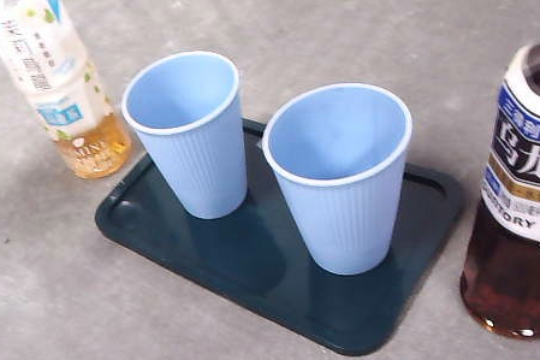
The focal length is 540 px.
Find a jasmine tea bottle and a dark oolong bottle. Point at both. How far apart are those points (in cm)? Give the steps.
Jasmine tea bottle: pixel (46, 59), depth ≈ 41.6 cm
Dark oolong bottle: pixel (536, 210), depth ≈ 24.1 cm
Offset in the image plane ≈ 29.9 cm
Depth offset = 41.6 - 24.1 = 17.5 cm
Straight-line distance = √(offset in the image plane² + depth offset²) = √(29.9² + 17.5²) = 34.6 cm
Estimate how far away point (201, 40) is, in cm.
59.4
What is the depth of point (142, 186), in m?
0.48
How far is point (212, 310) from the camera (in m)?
0.39
